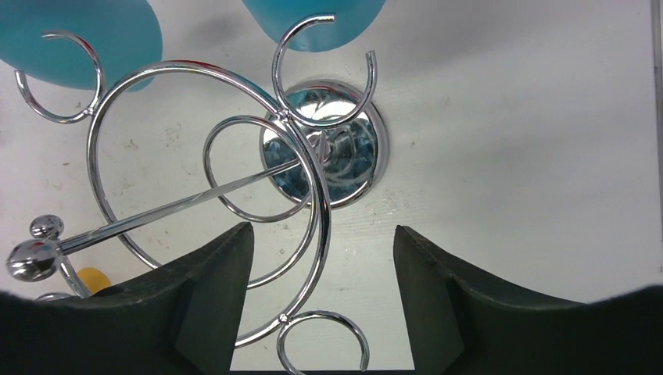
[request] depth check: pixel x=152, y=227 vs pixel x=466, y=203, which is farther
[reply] Pixel x=152, y=227.
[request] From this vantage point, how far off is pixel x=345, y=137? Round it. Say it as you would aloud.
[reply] Fourteen inches.
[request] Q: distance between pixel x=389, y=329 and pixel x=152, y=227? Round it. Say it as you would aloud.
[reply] Fourteen inches.
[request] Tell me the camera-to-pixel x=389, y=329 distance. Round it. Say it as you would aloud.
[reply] Seventeen inches.
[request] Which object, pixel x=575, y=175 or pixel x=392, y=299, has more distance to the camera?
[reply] Pixel x=392, y=299.
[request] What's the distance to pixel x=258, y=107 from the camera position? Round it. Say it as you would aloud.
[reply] Sixteen inches.
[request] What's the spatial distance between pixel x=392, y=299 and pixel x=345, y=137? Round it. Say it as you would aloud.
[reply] Eight inches.
